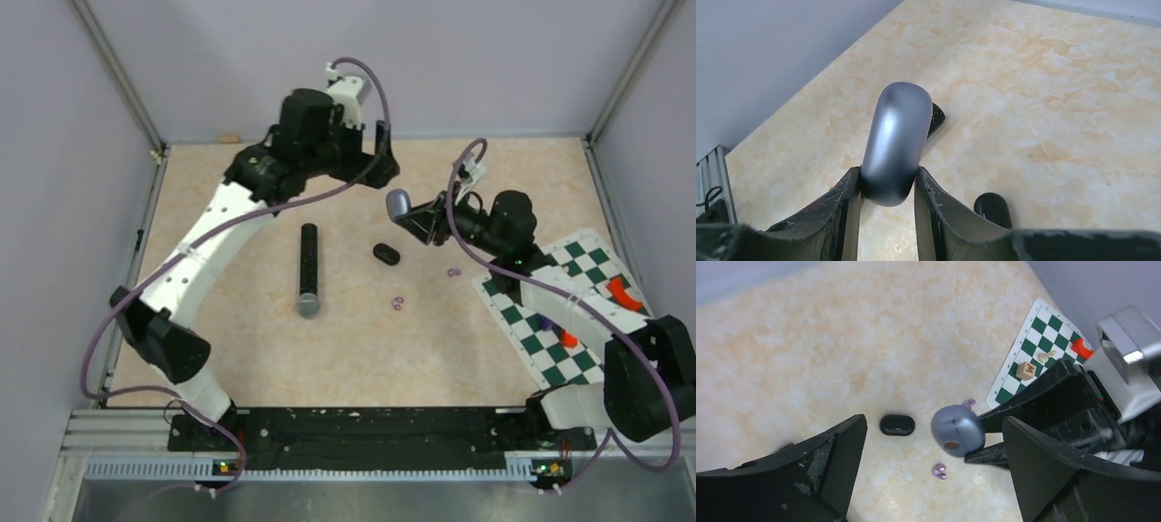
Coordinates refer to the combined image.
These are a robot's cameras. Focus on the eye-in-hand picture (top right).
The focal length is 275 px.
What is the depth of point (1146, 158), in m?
0.300
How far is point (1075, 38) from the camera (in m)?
0.434
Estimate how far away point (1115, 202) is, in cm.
28.9
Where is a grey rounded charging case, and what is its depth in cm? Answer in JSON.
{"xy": [896, 140], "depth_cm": 11.7}
